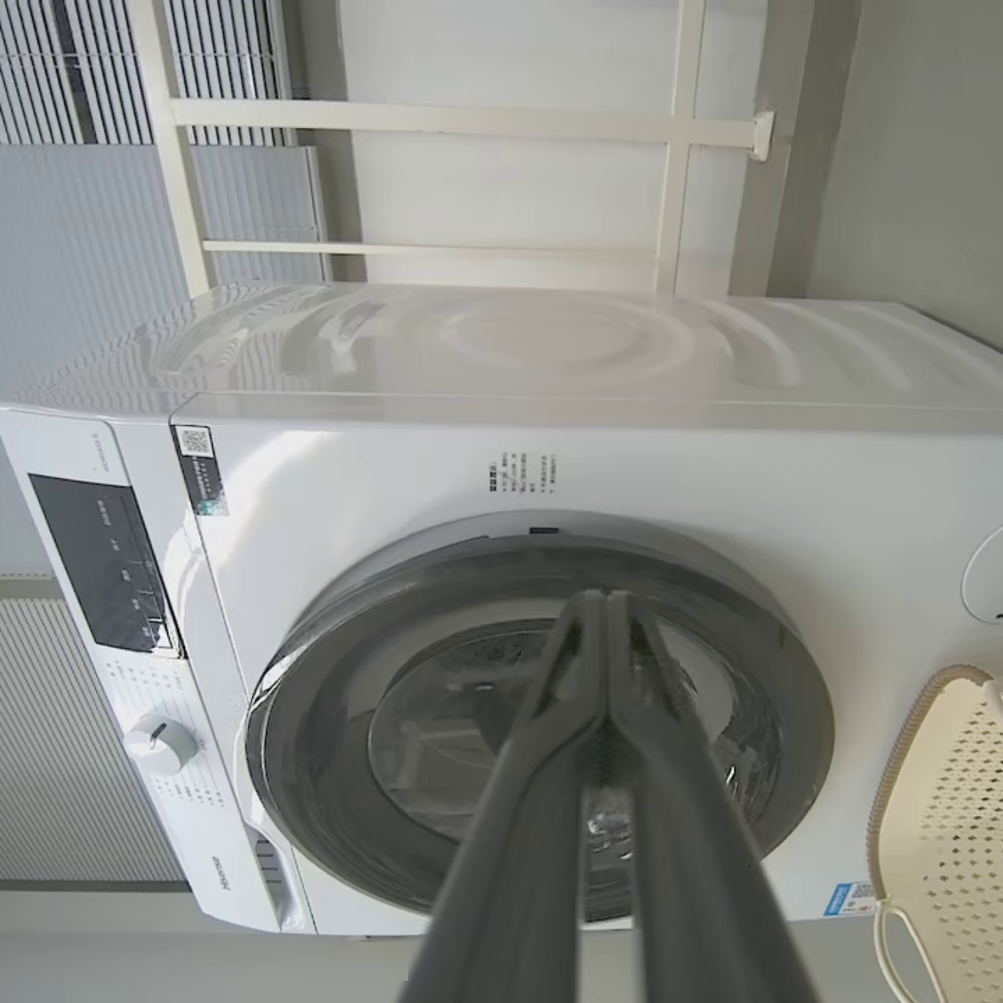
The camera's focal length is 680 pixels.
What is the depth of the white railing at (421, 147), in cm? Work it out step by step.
True size: about 91.3 cm
Opposite edges: (158, 147), (768, 147)
Apparent size = 768 - 158 = 610 px
Distance = focal length * true size / apparent size = 680 * 91.3 / 610 = 101.8 cm
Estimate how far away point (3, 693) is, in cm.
153.2
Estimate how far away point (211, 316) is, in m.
0.603
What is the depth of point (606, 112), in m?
1.048
